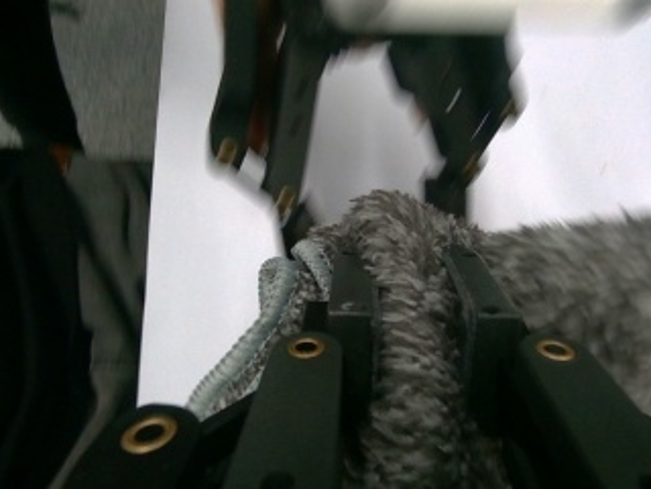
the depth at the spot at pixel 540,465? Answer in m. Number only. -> 0.059
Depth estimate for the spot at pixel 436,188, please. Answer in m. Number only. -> 0.162
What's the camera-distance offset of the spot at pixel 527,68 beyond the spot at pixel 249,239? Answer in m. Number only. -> 0.059
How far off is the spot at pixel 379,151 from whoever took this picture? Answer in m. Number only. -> 0.273
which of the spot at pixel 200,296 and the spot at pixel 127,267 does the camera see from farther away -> spot at pixel 127,267
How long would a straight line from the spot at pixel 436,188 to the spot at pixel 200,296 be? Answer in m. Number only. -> 0.136
